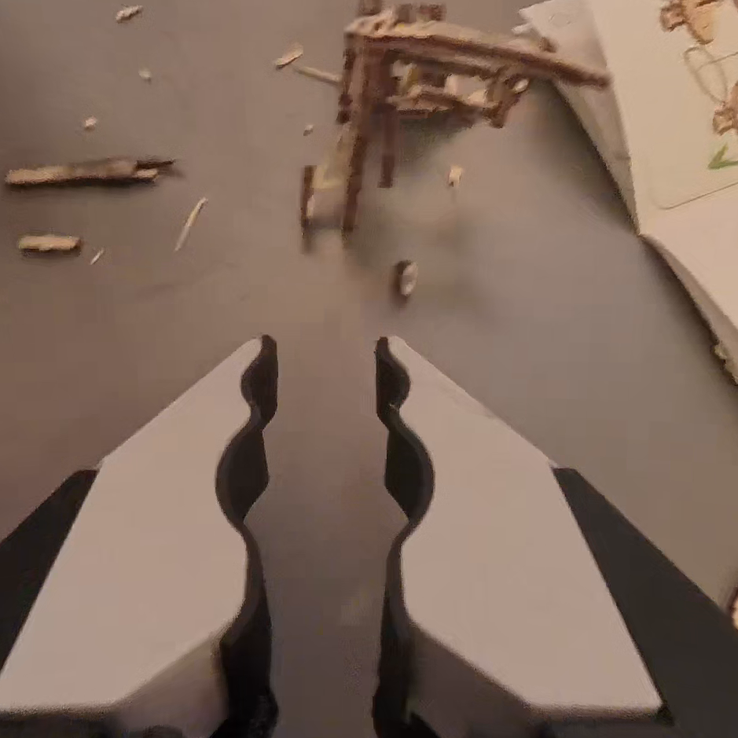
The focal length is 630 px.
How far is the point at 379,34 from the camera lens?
13.8 centimetres

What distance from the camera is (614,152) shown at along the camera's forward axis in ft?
0.659

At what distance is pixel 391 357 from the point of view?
0.409ft

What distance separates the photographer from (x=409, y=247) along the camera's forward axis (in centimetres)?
20.1

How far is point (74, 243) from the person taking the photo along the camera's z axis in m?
0.196

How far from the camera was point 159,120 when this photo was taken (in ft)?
0.721

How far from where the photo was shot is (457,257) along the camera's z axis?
7.84 inches
